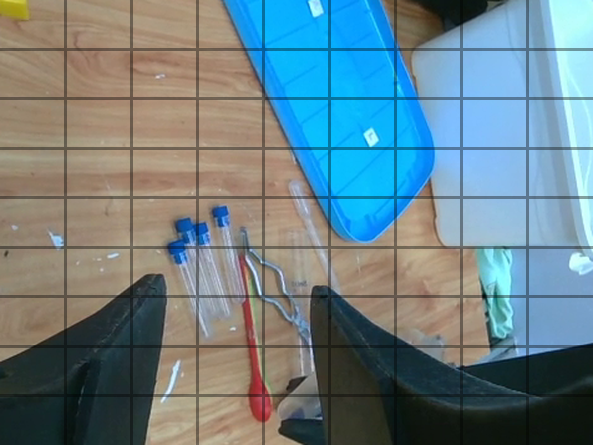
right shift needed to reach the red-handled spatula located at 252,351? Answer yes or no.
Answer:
Yes.
